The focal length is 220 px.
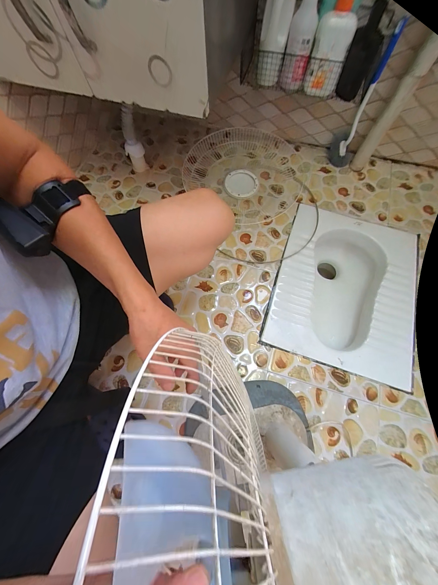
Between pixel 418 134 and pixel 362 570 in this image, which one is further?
pixel 418 134

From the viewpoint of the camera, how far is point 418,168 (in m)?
0.87

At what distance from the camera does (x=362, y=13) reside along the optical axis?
0.54 meters

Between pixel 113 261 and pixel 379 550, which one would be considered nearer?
pixel 379 550

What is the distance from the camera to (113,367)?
620 mm

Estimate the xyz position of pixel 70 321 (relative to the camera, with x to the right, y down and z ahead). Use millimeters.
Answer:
(-222, 44, 333)

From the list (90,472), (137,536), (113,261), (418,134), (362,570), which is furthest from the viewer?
(418,134)

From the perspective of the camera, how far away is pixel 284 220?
2.541 ft

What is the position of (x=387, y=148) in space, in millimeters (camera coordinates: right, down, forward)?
(621, -530, 822)

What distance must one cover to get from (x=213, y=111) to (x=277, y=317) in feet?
2.82

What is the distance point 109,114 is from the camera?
0.91 m

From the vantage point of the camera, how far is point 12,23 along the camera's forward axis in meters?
0.44

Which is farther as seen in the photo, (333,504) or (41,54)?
(41,54)

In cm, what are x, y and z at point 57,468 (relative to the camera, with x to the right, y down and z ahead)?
(-22.0, 24.0, 30.4)

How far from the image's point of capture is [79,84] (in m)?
0.52

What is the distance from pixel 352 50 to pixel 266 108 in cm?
31.5

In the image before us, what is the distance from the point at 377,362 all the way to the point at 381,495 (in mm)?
548

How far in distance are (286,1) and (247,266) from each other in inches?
24.03

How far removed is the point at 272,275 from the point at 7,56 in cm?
84.0

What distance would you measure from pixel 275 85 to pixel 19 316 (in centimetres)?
84.9

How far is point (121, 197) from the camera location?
2.744 feet

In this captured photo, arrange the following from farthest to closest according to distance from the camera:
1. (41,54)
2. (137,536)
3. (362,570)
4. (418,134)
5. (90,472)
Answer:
(418,134) > (41,54) > (90,472) > (137,536) > (362,570)

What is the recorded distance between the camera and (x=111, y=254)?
27.2 centimetres
